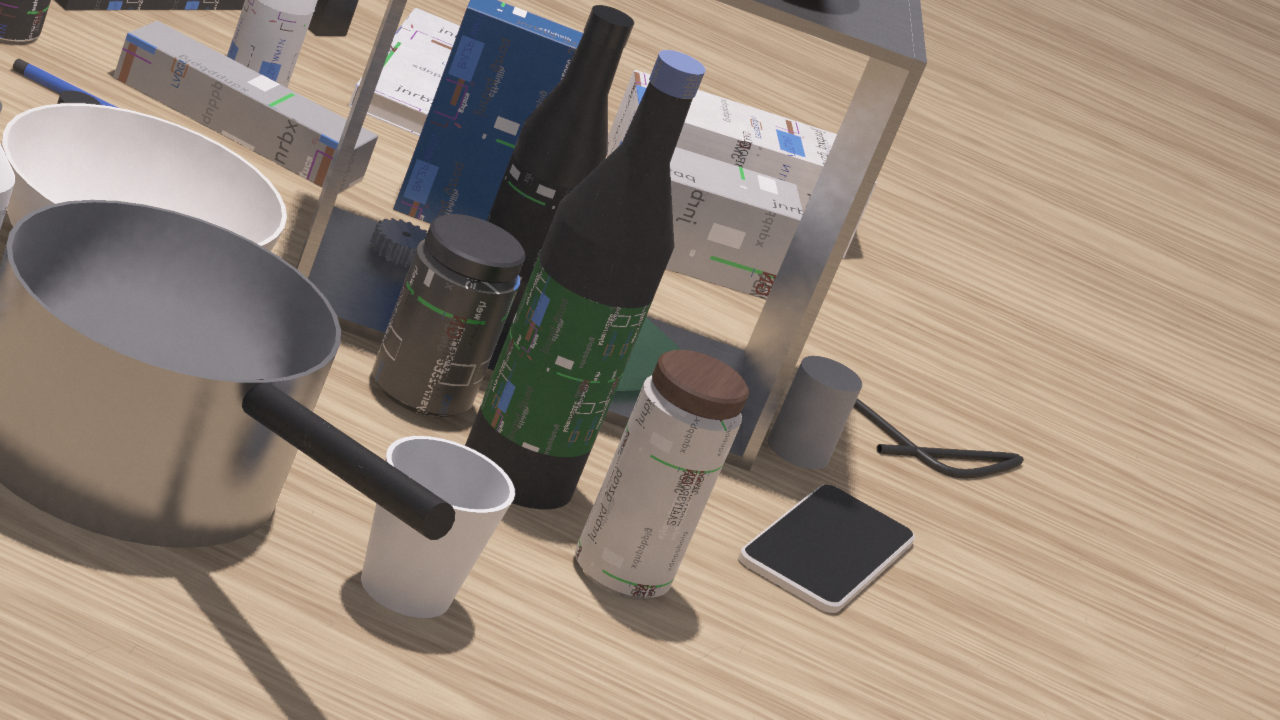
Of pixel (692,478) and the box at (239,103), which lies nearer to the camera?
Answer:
Pixel (692,478).
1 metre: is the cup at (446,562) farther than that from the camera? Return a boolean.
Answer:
True
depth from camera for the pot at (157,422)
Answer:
1.87 metres.
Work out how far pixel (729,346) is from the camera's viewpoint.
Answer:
2.41 metres.
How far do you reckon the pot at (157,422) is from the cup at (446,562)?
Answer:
0.19 metres.
